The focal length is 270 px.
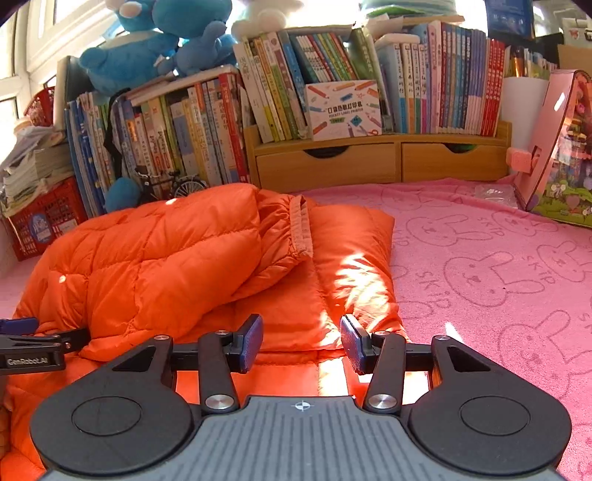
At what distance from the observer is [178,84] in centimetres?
37.2

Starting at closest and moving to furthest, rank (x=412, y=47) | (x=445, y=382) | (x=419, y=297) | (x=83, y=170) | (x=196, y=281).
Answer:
1. (x=445, y=382)
2. (x=196, y=281)
3. (x=419, y=297)
4. (x=412, y=47)
5. (x=83, y=170)

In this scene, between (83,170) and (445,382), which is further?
(83,170)

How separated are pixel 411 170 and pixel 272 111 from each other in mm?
263

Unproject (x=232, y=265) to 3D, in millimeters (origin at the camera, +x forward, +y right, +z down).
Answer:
(175, -45, 7)

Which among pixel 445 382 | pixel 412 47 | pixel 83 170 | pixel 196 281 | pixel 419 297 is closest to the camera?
pixel 445 382

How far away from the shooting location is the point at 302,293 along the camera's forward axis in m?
0.18

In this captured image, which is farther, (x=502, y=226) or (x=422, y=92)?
(x=422, y=92)

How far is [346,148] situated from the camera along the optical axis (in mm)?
415

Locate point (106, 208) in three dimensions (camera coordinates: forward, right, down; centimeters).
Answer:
(41.2, -36.0, -8.5)

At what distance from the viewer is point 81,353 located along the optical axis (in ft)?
0.54

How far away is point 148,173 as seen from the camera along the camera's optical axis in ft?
1.47

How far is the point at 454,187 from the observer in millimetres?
403

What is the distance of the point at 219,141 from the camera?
0.45 metres

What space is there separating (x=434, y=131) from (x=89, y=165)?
645 mm

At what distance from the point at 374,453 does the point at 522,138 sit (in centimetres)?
55.2

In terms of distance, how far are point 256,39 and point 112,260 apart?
43.0 centimetres

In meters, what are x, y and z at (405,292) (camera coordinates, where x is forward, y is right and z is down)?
(0.225, 0.088, 0.032)

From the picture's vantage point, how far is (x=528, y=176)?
1.019ft

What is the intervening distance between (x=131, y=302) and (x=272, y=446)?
175 millimetres

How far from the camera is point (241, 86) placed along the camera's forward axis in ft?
1.36

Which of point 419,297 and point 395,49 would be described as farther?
point 395,49

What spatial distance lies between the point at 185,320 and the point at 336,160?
13.67 inches
